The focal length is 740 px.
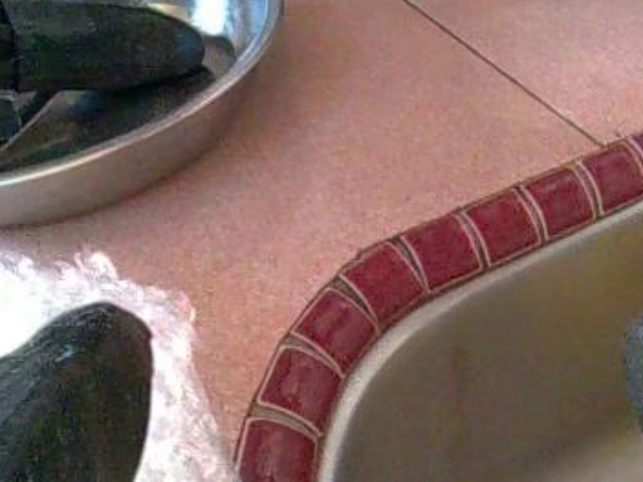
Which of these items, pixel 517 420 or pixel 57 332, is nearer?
pixel 57 332

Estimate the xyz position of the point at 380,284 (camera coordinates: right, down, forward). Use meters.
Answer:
(0.016, 0.012, 0.201)

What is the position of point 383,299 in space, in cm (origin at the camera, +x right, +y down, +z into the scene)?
(1.7, 1.6, 19.9)

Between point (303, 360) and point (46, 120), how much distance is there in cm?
16.3

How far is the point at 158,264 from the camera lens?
218mm

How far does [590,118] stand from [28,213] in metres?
0.18

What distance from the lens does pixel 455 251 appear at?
20.7cm

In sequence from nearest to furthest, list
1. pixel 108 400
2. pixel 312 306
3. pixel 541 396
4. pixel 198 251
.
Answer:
1. pixel 108 400
2. pixel 312 306
3. pixel 198 251
4. pixel 541 396

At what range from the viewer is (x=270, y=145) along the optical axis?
0.832 ft

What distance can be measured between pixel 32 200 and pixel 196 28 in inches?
4.66

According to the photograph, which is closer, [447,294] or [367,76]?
[447,294]

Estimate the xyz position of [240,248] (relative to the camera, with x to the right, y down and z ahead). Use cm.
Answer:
(-2.4, 0.2, 21.8)

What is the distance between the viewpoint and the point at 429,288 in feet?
0.67

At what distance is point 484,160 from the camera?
230 mm

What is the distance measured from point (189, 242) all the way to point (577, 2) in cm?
18.3

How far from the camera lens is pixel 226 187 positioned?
9.49 inches

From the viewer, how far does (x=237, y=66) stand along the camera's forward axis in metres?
0.24

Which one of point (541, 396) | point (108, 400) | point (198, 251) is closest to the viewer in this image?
point (108, 400)

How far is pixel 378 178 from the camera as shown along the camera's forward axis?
0.23 meters

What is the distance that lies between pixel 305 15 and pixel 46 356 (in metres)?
0.26

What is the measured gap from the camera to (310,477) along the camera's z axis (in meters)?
0.16

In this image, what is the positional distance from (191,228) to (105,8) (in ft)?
0.30

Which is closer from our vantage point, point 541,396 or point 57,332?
point 57,332
